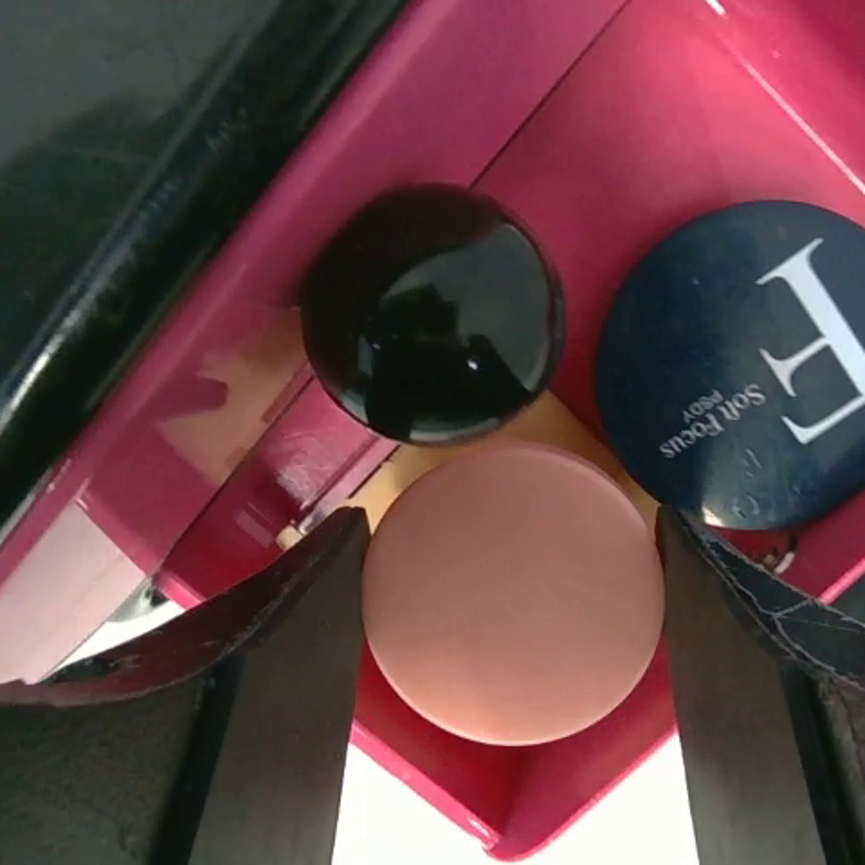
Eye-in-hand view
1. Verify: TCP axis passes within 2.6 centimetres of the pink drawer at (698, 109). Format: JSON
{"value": false}
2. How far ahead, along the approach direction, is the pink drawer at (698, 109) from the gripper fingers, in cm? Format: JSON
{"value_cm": 6.9}
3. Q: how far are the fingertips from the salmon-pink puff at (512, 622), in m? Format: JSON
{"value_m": 0.023}
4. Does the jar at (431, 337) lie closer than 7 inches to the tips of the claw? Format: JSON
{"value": true}
